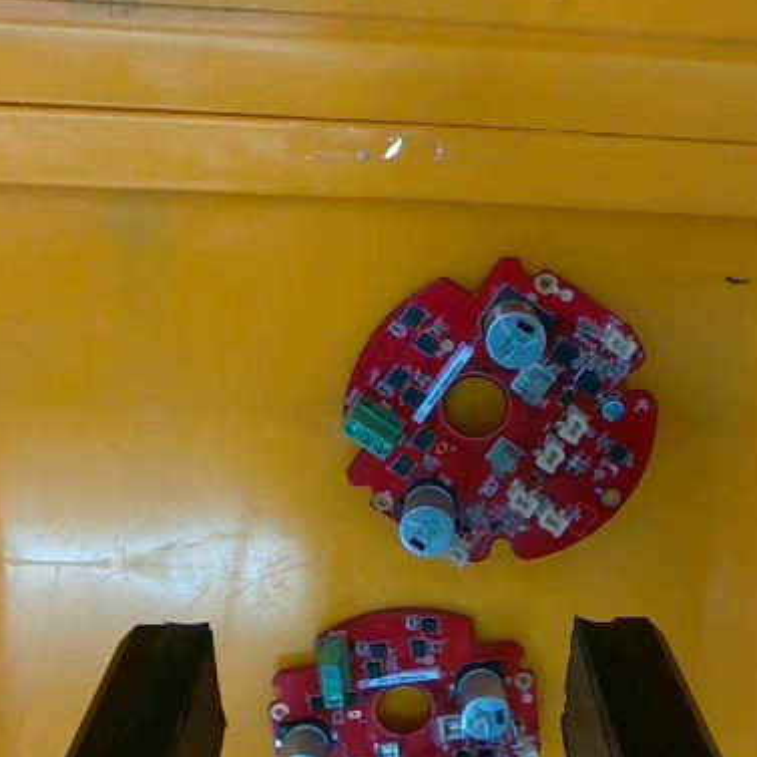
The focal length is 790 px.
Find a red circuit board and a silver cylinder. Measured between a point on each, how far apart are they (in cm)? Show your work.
Red circuit board: at (553, 490), depth ≈ 23.7 cm
Silver cylinder: at (482, 701), depth ≈ 25.3 cm
Gap across the image ≈ 7.5 cm
Depth gap = 25.3 − 23.7 = 1.6 cm
Total distance = √(gap across the image² + depth gap²) = √(7.5² + 1.6²) = 7.7 cm
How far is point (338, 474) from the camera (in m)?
0.25
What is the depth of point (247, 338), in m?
0.23
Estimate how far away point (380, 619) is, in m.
0.26
